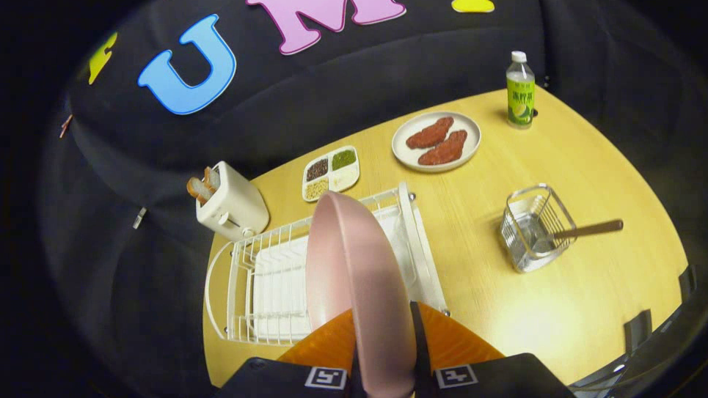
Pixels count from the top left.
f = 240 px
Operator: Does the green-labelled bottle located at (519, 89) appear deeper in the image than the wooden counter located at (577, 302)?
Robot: Yes
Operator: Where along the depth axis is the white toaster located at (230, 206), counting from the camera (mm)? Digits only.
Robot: 493
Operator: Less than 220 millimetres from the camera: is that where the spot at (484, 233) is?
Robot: No
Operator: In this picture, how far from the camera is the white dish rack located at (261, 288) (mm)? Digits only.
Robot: 457
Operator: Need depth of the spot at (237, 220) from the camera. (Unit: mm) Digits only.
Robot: 517
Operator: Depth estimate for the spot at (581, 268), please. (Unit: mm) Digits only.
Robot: 217
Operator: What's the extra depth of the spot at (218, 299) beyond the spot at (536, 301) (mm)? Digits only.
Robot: 273
